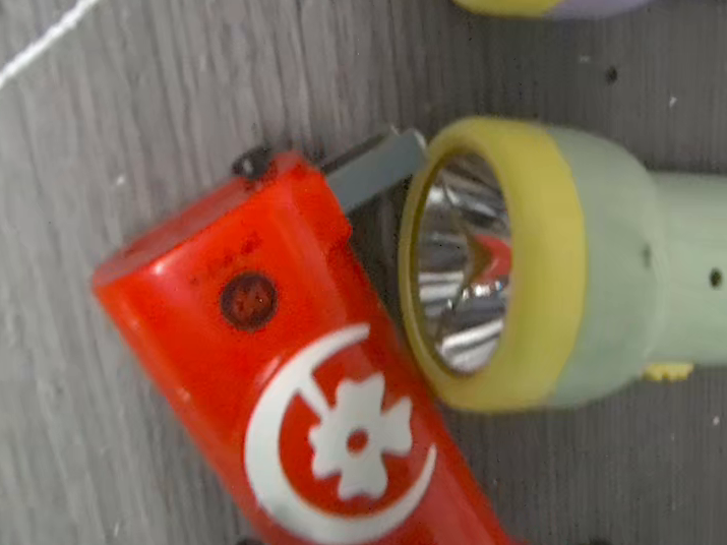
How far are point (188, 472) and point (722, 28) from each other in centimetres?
13.6

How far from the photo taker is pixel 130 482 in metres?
0.133

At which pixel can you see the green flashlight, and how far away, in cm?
(661, 262), 9.8 cm

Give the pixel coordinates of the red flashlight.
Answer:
[343,443]

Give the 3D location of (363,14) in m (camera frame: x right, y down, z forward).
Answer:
(0.000, -0.042, 0.115)

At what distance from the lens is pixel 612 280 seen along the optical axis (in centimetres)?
9.2

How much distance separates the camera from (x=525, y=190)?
0.297 feet

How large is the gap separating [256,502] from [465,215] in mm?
49

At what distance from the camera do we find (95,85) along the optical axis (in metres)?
0.109

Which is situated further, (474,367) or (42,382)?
(42,382)

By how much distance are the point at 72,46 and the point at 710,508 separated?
180 millimetres

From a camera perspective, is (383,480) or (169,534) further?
(169,534)

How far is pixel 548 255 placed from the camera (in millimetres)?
89

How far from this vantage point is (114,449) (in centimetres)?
13.0

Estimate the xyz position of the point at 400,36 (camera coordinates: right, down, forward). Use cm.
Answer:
(0.7, -3.9, 11.8)

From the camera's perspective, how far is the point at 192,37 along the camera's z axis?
0.110m

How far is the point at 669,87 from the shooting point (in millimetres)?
136

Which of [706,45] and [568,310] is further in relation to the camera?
[706,45]

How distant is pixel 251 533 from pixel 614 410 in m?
0.084
